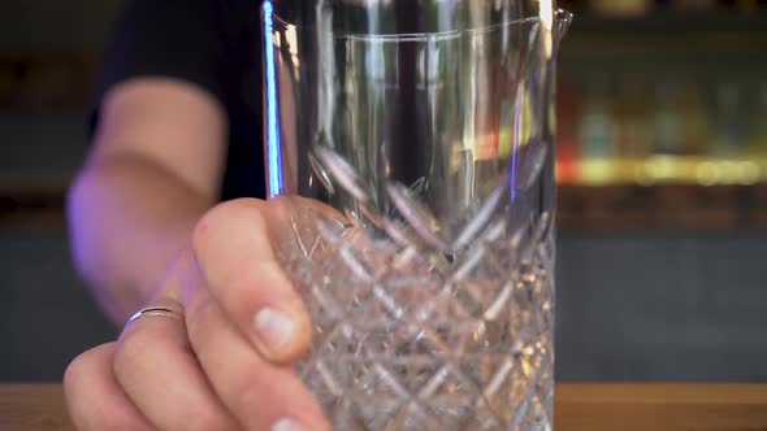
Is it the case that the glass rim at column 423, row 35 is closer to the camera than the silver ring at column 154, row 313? yes
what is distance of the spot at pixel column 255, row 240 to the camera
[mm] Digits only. 506
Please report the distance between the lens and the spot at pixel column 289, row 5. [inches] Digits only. 18.7
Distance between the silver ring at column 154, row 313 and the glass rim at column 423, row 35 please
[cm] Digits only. 15.8
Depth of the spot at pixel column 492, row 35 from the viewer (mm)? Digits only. 468
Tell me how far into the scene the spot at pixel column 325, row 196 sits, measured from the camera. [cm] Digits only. 47.2
